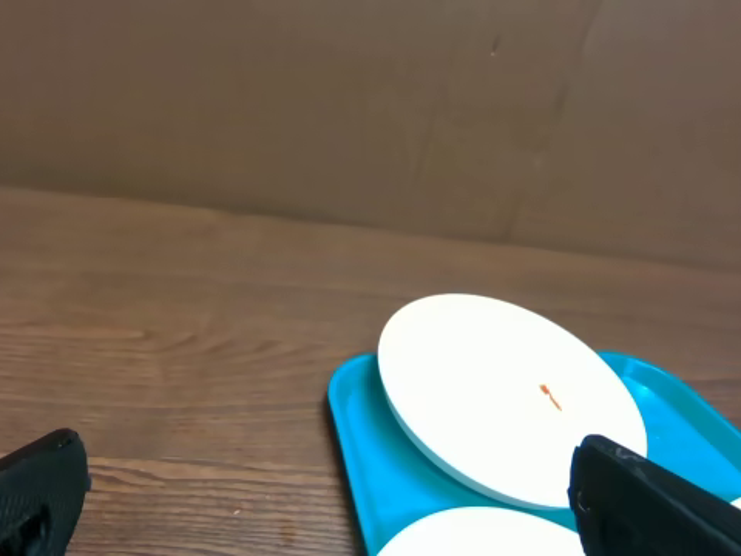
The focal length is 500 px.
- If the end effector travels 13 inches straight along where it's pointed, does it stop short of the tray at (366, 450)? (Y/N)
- N
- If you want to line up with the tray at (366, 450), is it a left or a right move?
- Right
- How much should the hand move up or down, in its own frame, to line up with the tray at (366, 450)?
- 6.4 inches down
